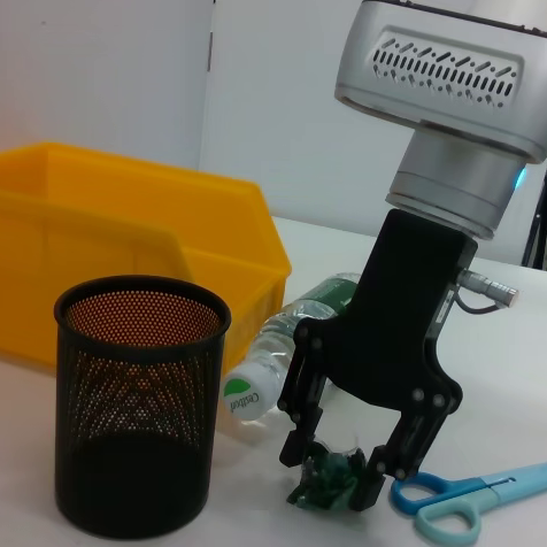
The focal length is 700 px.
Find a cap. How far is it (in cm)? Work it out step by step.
Pixel: (252, 386)
Opposite edges: (227, 408), (275, 370)
Span in pixels = √((275 − 227)² + (408 − 370)²) = 61 px
Actual span ≈ 3.6 cm
Depth = focal length × actual span ÷ span in pixels = 700 × 3.6 ÷ 61 = 41.3 cm
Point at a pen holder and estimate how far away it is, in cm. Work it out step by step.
Pixel: (132, 415)
Opposite edges: (56, 407), (216, 407)
Span in pixels = 216 − 56 = 160 px
Actual span ≈ 7.6 cm
Depth = focal length × actual span ÷ span in pixels = 700 × 7.6 ÷ 160 = 33.2 cm
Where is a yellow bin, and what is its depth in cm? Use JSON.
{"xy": [45, 218], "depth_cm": 42.5}
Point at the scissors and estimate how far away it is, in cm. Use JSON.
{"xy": [469, 498], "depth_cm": 37.9}
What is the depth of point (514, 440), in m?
0.453
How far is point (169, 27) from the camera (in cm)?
72.5
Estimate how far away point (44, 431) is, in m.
0.408
